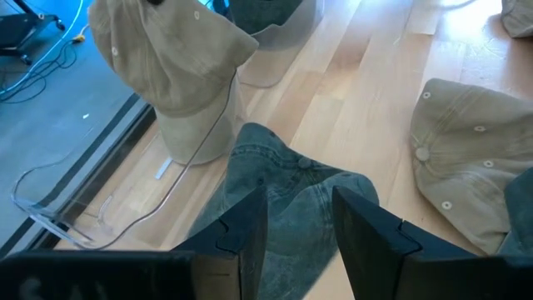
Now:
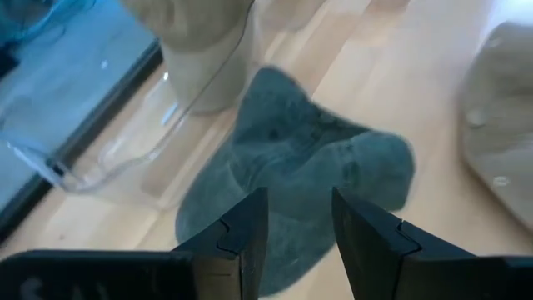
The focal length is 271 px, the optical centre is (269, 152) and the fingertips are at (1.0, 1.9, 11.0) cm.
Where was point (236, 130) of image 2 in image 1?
[228, 181]
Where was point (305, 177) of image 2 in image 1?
[289, 218]
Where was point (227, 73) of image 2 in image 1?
[217, 131]
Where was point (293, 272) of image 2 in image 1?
out of view
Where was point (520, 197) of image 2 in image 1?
[461, 217]
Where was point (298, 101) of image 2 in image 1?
[278, 150]
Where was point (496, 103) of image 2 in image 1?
[435, 142]
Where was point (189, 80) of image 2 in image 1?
[182, 139]
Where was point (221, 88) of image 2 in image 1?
[210, 143]
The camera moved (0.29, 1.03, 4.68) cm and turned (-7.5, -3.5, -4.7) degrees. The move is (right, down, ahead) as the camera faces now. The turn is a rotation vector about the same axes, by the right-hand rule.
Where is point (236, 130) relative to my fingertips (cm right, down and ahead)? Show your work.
Match in image 1: (228, 181)
Lens distortion: small
With the camera's turn undone = (228, 181) rotated by (7.5, 3.5, 4.7) degrees = (244, 143)
Disparity in y = 143 − 130 = 13 px
Pixels from centre = 143 − 152 = -9 px
Depth = (focal length × move down − pixels from centre × move ahead) / disparity = (271 × 1.03 − (-9) × 4.68) / 13 = (279.13 − (-42.12)) / 13 = 321.25 / 13 = 24.7 cm
Right of the camera = (x − centre x) × depth / focal length = (236 − 269) × 24.7 / 271 = -3.0 cm
Down from the camera = (y − centre y) × depth / focal length = (130 − 152) × 24.7 / 271 = -2.0 cm
Offset = (right, down, depth) − fingertips = (-3.0, -2.0, 24.7) − (1.0, 1.9, 11.0) = (-4.0, -3.9, 13.7) cm
If I closed now, would that point be between the fingertips? no
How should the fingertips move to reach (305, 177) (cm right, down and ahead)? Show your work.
Match in image 1: (289, 218)
Lens distortion: small
With the camera's turn undone = (289, 218) rotated by (7.5, 3.5, 4.7) degrees = (301, 184)
Disparity in y = 184 − 177 = 7 px, too small to triangulate
Estimated depth ≈ 21.7 cm
Right of the camera = (x − centre x) × depth / focal length = (305 − 269) × 21.7 / 271 = 2.9 cm
Down from the camera = (y − centre y) × depth / focal length = (177 − 152) × 21.7 / 271 = 2.0 cm
Offset = (right, down, depth) − fingertips = (2.9, 2.0, 21.7) − (1.0, 1.9, 11.0) = (1.9, 0.1, 10.7) cm
If I closed now, would that point be between the fingertips? no
